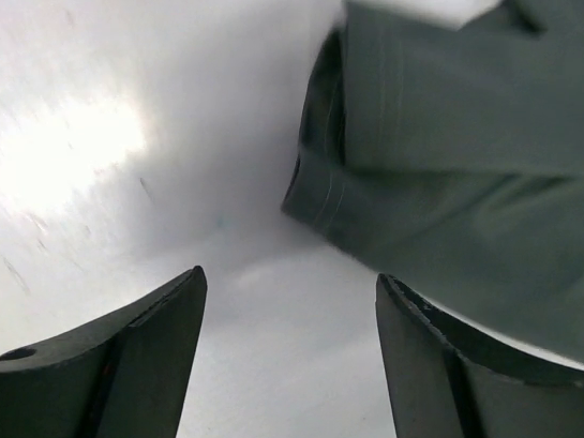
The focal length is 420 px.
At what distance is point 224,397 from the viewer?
213mm

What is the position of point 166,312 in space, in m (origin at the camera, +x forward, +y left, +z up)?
(0.111, 0.033, -0.025)

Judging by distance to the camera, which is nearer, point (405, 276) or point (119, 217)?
point (119, 217)

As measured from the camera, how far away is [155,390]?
0.342ft

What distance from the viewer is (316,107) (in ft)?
0.591

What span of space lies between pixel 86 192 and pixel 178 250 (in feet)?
0.147

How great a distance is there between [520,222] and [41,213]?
225mm

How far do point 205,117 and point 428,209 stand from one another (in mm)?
108

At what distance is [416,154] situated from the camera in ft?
0.573

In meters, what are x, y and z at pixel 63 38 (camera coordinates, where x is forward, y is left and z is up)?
(0.164, 0.087, 0.069)

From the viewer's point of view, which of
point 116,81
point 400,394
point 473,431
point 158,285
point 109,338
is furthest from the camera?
point 158,285

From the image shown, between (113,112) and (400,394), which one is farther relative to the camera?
(113,112)

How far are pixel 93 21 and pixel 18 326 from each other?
0.428 feet

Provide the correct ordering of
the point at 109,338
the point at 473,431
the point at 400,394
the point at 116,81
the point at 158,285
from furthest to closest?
the point at 158,285 > the point at 116,81 > the point at 400,394 > the point at 109,338 > the point at 473,431

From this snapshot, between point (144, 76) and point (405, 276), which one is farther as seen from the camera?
point (405, 276)

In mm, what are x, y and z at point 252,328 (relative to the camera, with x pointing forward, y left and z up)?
(208, 20, -54)

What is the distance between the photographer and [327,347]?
0.220 meters

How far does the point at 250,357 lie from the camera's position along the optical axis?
8.31 inches

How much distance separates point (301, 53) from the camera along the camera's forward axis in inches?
7.26

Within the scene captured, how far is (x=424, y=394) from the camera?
0.286 ft

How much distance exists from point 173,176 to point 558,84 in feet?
0.609

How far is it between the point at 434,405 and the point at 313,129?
12.5 centimetres

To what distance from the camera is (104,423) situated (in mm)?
79
